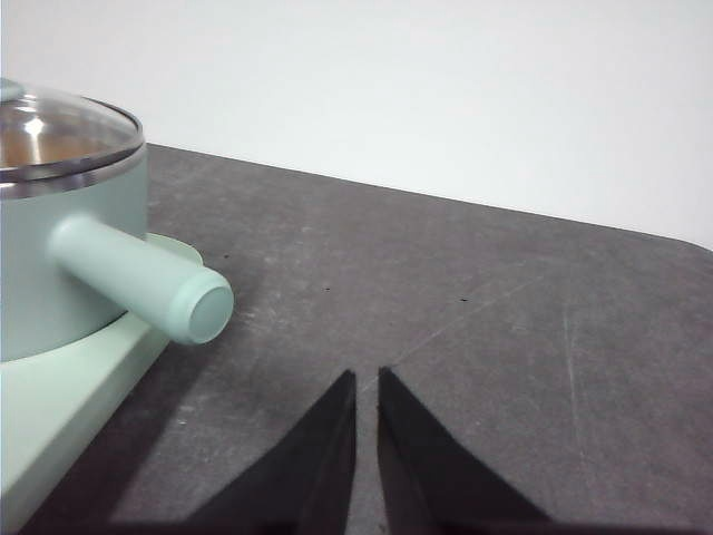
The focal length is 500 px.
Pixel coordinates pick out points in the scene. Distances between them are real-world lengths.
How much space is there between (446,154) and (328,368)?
443 millimetres

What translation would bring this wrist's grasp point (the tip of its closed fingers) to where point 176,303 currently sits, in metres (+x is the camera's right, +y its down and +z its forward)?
(-0.073, -0.015, 0.068)

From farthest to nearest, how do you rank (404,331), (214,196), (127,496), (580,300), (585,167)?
(585,167), (214,196), (580,300), (404,331), (127,496)

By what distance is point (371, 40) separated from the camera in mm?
647

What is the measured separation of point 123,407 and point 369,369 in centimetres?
15.8

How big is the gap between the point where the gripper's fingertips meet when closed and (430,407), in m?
0.224

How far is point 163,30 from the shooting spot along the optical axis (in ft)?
2.183

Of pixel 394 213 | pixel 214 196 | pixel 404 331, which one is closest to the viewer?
pixel 404 331

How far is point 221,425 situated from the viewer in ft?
0.958

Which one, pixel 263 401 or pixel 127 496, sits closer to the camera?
pixel 127 496

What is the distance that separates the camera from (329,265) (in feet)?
1.601

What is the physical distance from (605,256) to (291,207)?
38.9 centimetres

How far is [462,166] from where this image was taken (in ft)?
2.330

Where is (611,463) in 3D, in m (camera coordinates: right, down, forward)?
(0.153, 0.123, 0.314)

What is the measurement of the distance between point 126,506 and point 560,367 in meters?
0.312

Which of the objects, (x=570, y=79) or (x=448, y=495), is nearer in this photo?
(x=448, y=495)

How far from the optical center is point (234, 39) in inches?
26.07

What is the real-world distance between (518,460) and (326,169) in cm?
52.1

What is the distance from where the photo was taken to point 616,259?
62.4 centimetres

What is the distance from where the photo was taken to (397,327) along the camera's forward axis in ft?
1.346

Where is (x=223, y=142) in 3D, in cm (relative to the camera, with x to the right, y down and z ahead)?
(-20.5, -17.9, 72.9)

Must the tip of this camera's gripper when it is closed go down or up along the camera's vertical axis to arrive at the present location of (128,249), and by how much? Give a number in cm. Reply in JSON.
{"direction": "up", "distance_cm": 3.7}

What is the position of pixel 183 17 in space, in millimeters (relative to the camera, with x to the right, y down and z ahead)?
(-236, -323, 655)

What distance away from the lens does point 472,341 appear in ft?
1.342

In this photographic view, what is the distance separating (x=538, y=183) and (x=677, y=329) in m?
0.292

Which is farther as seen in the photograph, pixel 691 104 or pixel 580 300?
pixel 691 104

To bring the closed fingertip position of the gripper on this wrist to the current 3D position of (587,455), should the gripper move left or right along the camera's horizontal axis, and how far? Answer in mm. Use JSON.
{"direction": "right", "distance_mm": 139}
